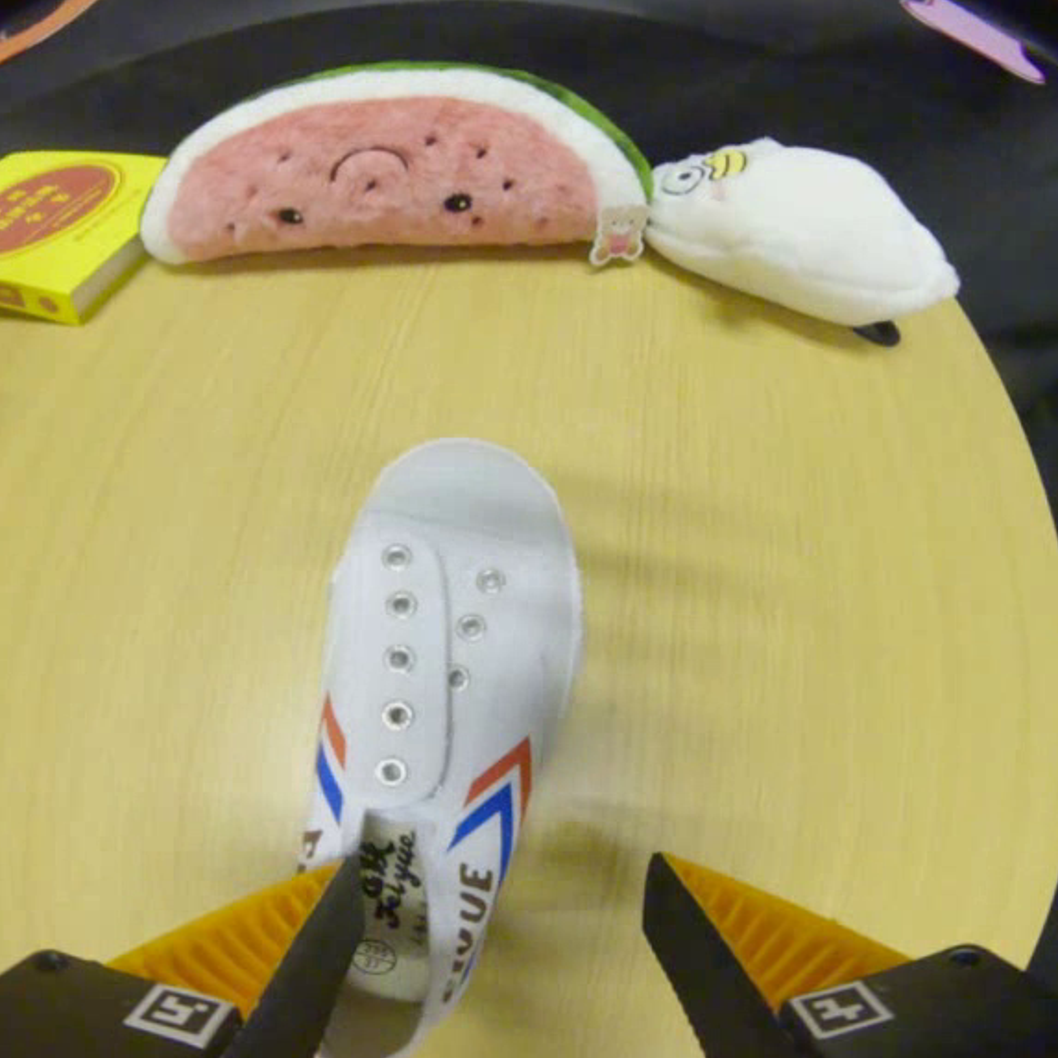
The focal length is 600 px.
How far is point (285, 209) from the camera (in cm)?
22.7
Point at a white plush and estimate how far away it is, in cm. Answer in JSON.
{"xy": [805, 233], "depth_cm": 22.1}
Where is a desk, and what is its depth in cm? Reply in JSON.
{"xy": [796, 674], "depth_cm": 21.9}
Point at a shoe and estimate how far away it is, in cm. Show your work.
Position in the image: (442, 674)
Edges: (316, 746), (536, 772)
Size in the image = sqrt((536 - 316)^2 + (772 - 746)^2) = 222 px
Physical size ≈ 6.7 cm
Depth = focal length * physical size / size in the image = 600 * 6.7 / 222 = 18.1 cm
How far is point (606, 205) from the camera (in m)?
0.248
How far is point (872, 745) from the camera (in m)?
0.210
